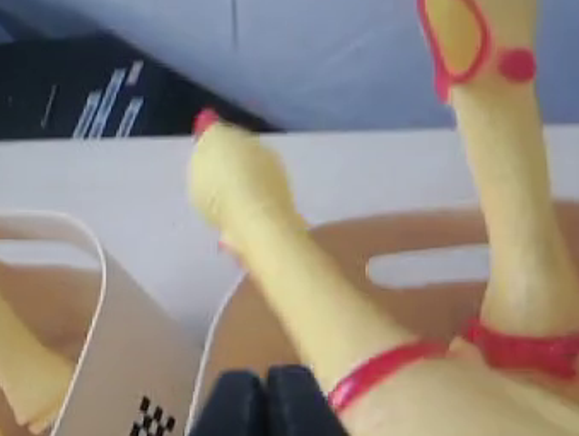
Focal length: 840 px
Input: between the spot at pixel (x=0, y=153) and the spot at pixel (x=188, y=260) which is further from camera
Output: The spot at pixel (x=0, y=153).
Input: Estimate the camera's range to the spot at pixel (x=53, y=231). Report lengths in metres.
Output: 0.440 m.
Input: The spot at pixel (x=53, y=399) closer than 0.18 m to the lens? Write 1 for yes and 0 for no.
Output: 0
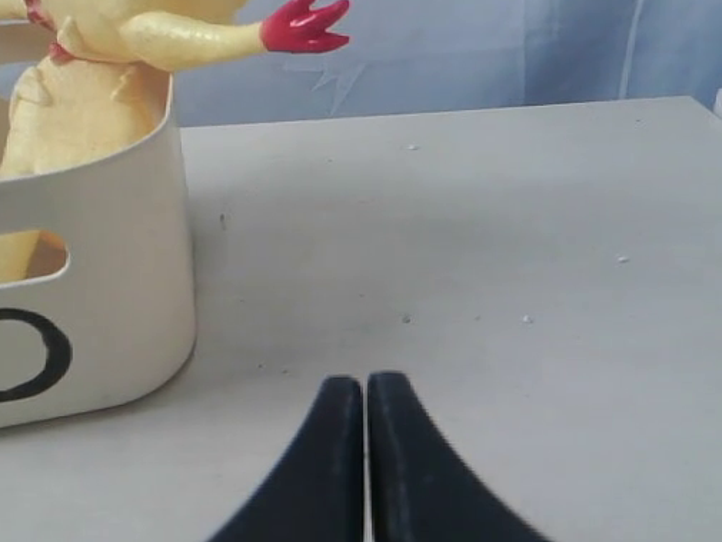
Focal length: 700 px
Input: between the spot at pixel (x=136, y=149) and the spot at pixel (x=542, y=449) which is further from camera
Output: The spot at pixel (x=542, y=449).
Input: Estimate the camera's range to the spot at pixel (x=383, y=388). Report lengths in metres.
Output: 0.114 m.
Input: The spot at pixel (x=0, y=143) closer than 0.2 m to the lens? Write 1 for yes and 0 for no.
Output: 0
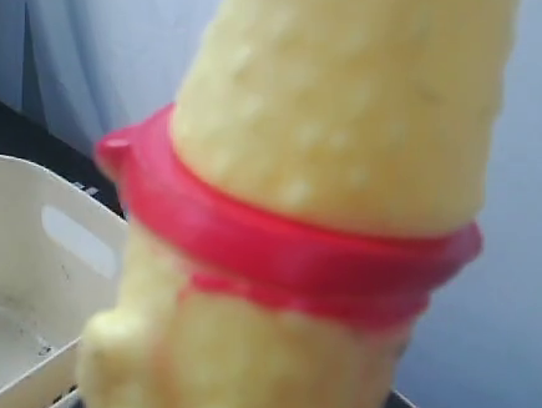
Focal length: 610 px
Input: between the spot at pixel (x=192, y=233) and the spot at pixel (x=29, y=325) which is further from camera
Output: The spot at pixel (x=29, y=325).
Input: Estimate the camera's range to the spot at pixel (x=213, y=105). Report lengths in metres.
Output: 0.066 m.
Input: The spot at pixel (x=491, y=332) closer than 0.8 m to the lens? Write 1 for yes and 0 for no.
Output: 1
